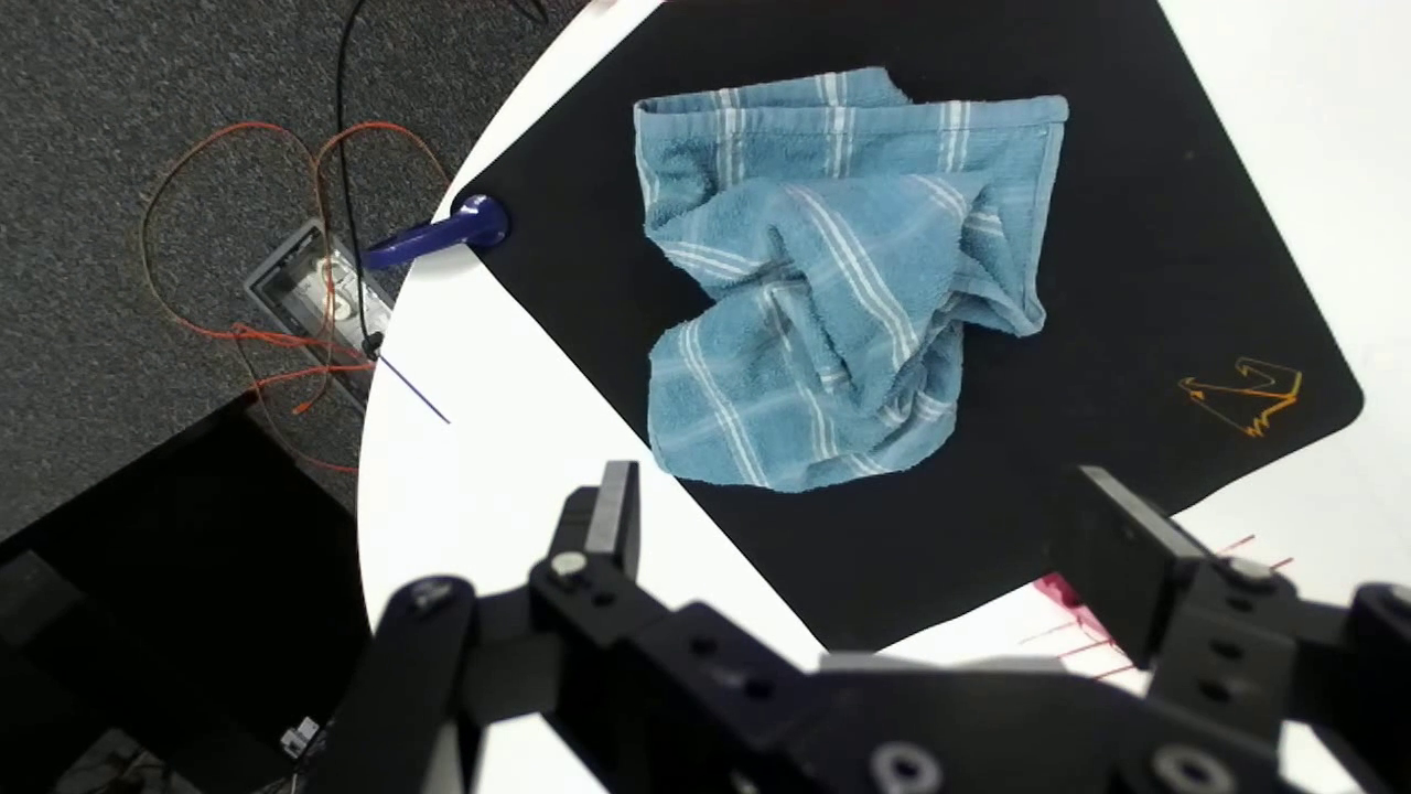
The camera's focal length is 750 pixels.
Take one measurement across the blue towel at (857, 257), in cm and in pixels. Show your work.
Actual size ≈ 23.7 cm
Edges: (849, 72), (867, 477)
Size in pixels = √((867 − 849)² + (477 − 72)²) = 405 px
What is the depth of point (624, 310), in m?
0.469
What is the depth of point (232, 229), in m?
1.275
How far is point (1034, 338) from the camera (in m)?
0.444
